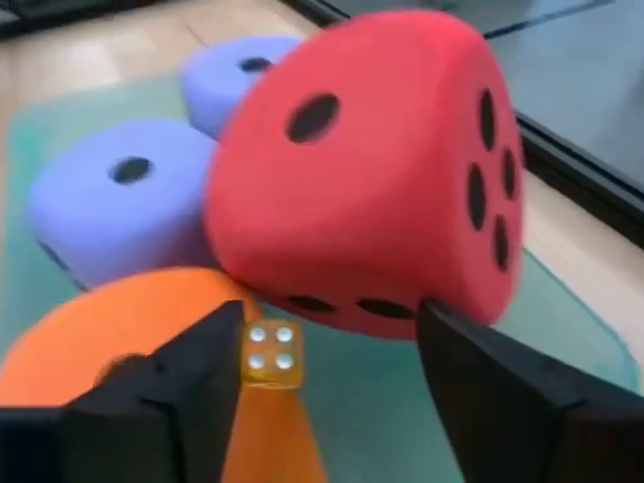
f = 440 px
Between the tiny amber die at <269, 352> and the orange die at <86, 334>, which is nearer the lens?
=> tiny amber die
Depth comparison between pixel <613, 271> and the red die at <379, 175>: which is farther?
=> pixel <613, 271>
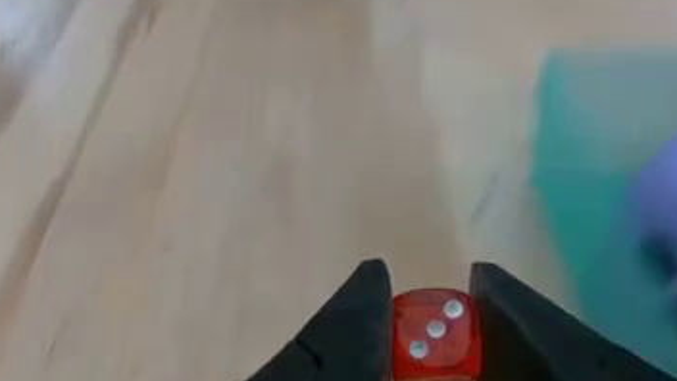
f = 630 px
Between the tiny red die at <431, 337> and pixel <404, 95>, which is nearer the lens?
=> tiny red die at <431, 337>
Depth comparison between pixel <224, 31> and pixel <295, 316>: which is farther?
=> pixel <224, 31>
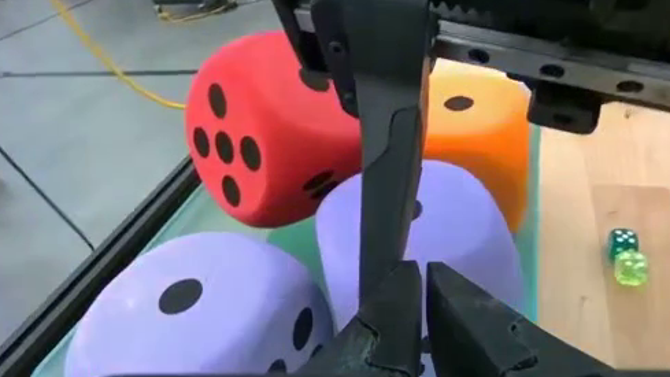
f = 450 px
Between pixel <244, 309> and pixel <641, 280>, which is nearer the lens?
=> pixel <244, 309>
Depth comparison between the red die at <255, 126> and pixel <89, 146>: which is farther?
=> pixel <89, 146>
